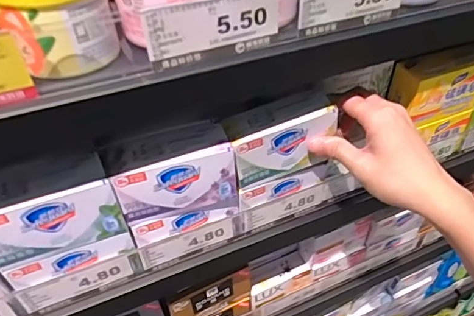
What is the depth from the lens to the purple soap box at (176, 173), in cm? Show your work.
Opposite edges: (111, 184), (234, 159)
Real size parallel to the image plane ≈ 10.7 cm
Apparent size = √((234 - 111)² + (184 - 159)²) = 126 px
Focal length ≈ 430 px
Depth = focal length × real size / apparent size = 430 × 10.7 / 126 = 36.5 cm
